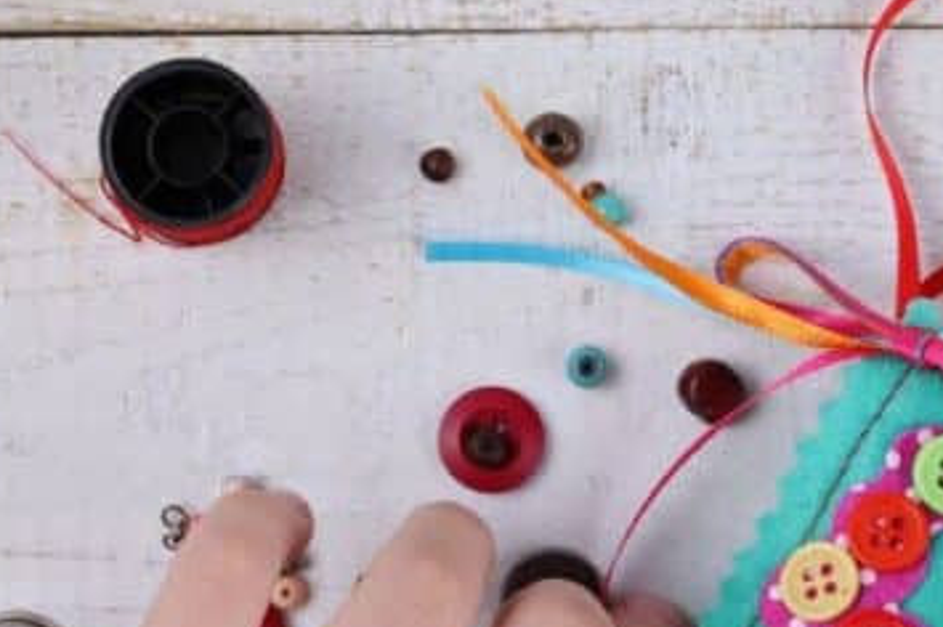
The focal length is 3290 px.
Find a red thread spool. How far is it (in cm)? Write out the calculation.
Location: (189, 155)
Edges: (131, 78), (248, 227)
Size in pixels = √((248 - 131)² + (227 - 78)²) = 189 px
True size ≈ 3.3 cm
Depth = focal length · true size / size in pixels = 3290 · 3.3 / 189 = 57.4 cm
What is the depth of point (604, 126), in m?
0.59
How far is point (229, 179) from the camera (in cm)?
57.4
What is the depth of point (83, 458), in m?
0.58
